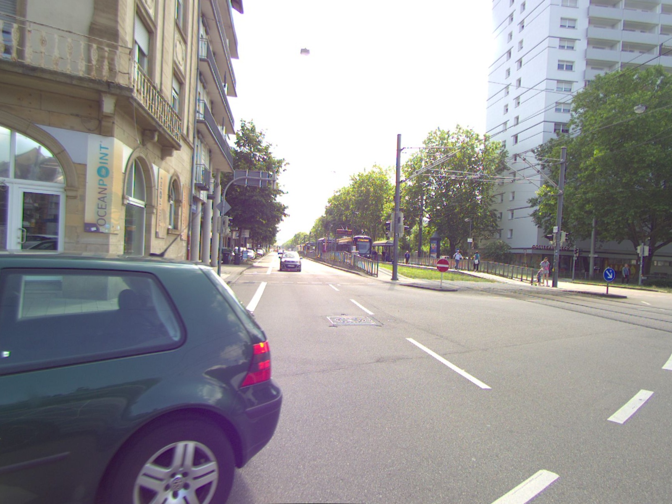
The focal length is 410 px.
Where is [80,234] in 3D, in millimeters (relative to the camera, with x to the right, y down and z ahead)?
(-5960, -378, 9412)

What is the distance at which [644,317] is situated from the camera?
1107cm

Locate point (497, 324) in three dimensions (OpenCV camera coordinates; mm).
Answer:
(3544, 1537, 9265)

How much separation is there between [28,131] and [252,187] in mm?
30853

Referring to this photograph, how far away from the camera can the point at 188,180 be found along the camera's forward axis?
59.4 feet

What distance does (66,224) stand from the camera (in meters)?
9.27

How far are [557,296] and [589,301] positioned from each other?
1430 mm

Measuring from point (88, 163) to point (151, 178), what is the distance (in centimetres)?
349

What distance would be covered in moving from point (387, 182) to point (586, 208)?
35.8 meters

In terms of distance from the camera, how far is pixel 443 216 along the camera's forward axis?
2483 inches

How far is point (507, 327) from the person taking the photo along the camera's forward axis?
8806 millimetres

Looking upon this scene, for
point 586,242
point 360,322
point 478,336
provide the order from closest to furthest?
point 478,336, point 360,322, point 586,242

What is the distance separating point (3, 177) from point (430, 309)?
10548 millimetres

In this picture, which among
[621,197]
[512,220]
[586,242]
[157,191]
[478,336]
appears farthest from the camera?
[512,220]

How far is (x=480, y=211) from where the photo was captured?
211ft

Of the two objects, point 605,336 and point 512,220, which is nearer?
point 605,336

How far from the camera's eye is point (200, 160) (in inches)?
870

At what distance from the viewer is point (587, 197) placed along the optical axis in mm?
42522

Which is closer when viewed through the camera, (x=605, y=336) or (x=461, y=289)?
(x=605, y=336)

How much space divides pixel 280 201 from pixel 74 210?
32.2 meters

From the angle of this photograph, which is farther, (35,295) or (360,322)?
(360,322)

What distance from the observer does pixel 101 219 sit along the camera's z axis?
9600mm

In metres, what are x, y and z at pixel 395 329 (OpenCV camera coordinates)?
(1.17, 1.49, 8.27)
